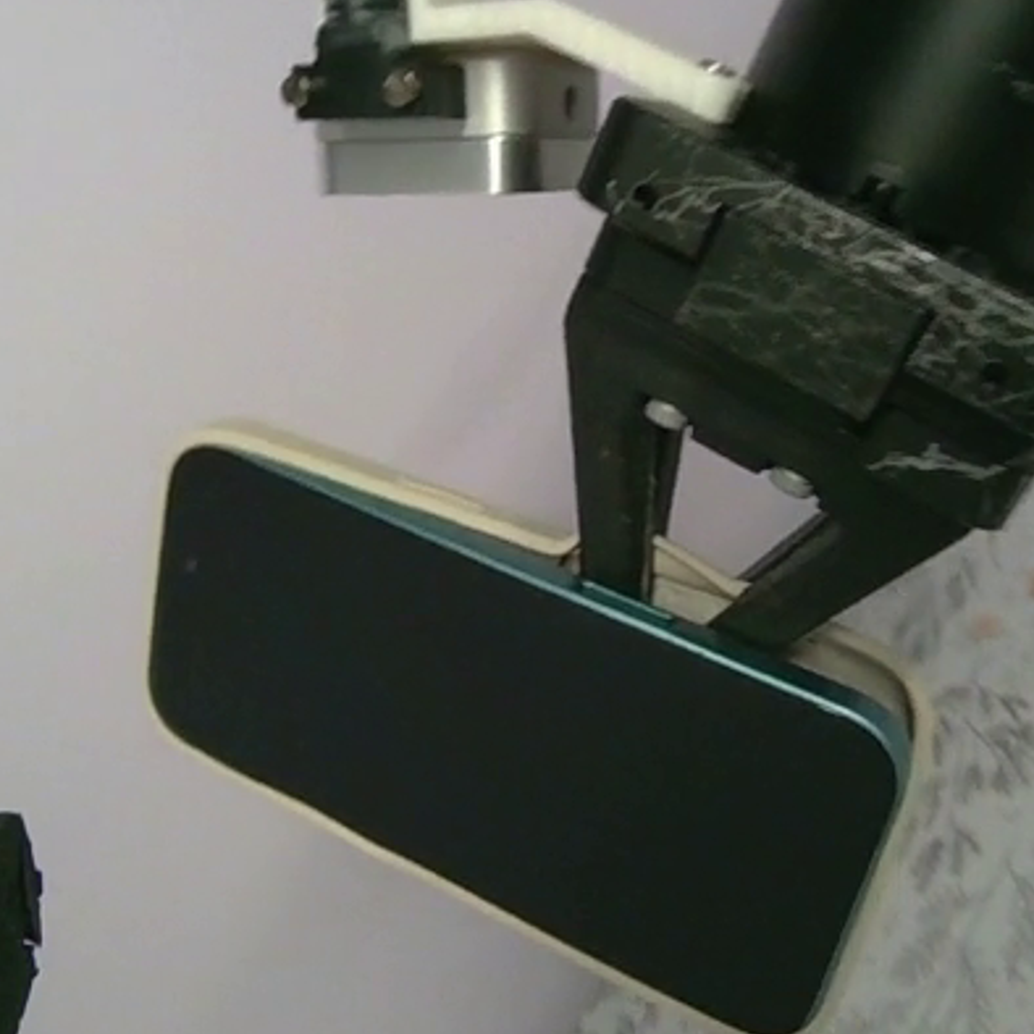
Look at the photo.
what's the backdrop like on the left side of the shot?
It's a plain, pale lilac-grey surface.
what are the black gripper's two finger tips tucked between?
They're tucked between the phone's edge and its cream case.
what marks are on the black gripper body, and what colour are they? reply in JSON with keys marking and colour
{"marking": "scratches", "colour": "whitish"}
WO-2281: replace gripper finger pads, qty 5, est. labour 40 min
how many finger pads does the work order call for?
The work order calls for 5 finger pads.
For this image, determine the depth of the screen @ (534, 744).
20 cm
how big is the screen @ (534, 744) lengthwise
14 cm
